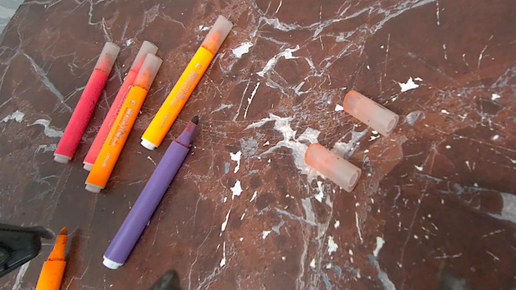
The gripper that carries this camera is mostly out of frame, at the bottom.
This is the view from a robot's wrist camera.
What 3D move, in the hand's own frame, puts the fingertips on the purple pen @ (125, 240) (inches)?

5.3 in to the left, 4.2 in down, 4.4 in forward

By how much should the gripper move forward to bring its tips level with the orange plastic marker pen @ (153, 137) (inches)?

6.9 in

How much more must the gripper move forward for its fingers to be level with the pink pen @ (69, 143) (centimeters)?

21.3 cm

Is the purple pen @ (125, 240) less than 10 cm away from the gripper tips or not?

no

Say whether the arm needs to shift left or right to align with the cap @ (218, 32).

left

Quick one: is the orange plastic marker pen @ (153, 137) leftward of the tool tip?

yes

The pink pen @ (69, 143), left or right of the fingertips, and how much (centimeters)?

23.7 cm to the left

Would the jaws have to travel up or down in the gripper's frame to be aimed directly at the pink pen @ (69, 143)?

down

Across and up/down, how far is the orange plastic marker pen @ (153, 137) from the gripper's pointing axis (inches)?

5.1 in to the left, 2.3 in down

